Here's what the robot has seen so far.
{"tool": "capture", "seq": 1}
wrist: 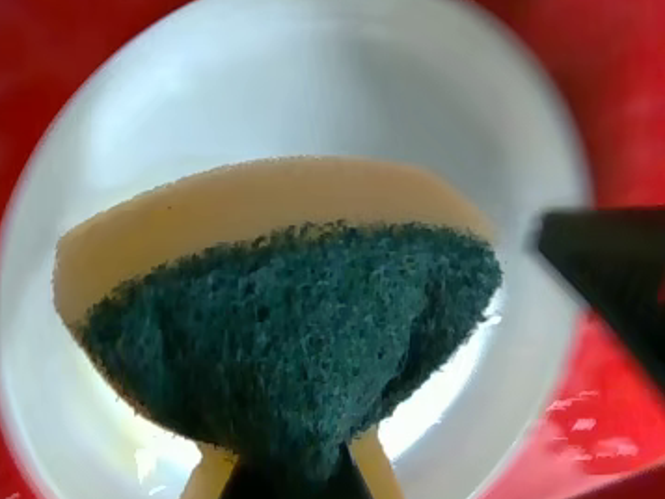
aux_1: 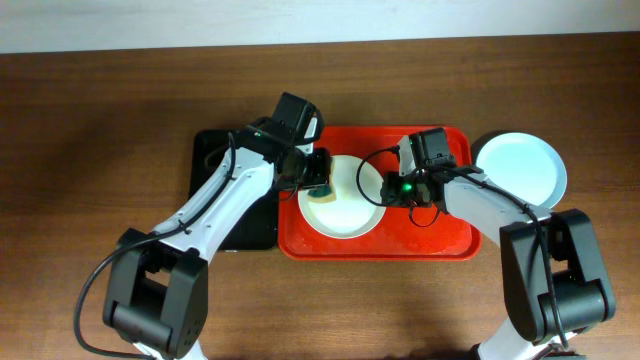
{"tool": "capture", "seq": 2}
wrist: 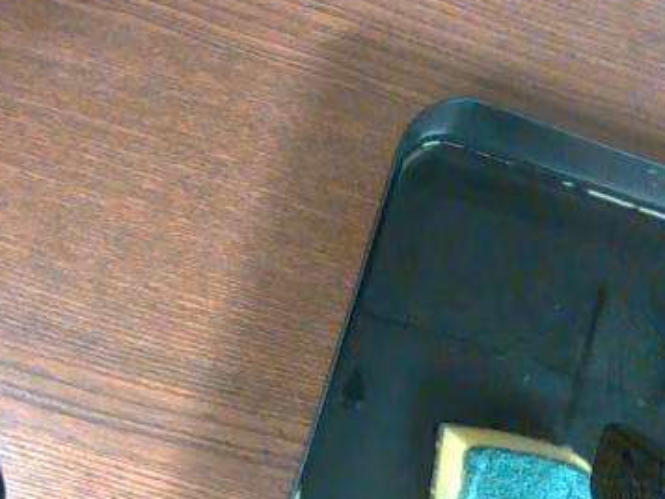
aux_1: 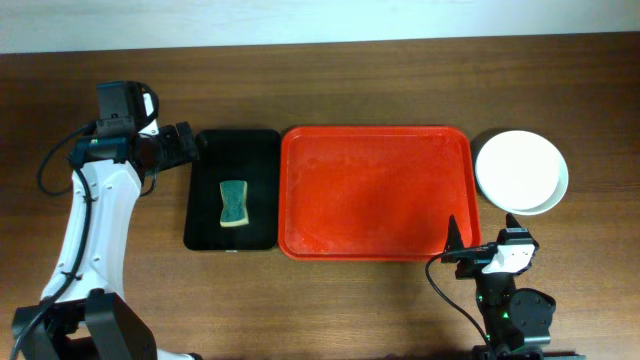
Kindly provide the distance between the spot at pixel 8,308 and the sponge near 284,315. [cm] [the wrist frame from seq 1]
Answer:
11.7cm
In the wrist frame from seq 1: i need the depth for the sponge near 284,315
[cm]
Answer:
7.3cm
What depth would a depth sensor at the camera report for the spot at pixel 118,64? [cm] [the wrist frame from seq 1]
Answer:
15.7cm
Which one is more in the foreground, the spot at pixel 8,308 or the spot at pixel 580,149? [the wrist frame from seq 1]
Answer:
the spot at pixel 8,308
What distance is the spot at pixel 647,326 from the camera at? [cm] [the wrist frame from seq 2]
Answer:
26.3cm
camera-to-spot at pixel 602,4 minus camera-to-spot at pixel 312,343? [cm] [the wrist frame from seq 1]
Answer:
14.8cm
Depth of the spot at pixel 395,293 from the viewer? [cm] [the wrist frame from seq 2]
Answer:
25.3cm
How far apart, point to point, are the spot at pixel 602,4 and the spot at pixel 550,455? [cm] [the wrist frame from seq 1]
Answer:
18.2cm
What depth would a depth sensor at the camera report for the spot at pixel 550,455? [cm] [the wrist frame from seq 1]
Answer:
26.3cm
